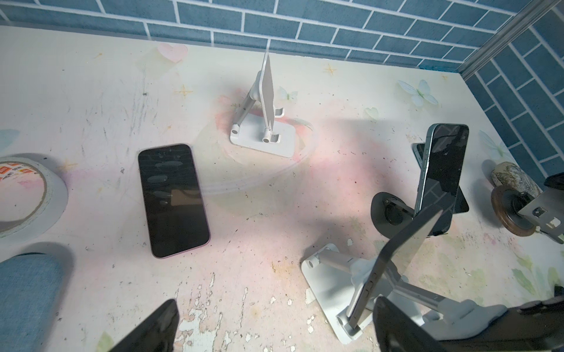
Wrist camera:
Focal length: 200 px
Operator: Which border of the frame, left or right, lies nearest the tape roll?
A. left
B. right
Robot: A
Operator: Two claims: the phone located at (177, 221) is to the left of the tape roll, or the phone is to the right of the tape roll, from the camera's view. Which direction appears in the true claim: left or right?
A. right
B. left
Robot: A
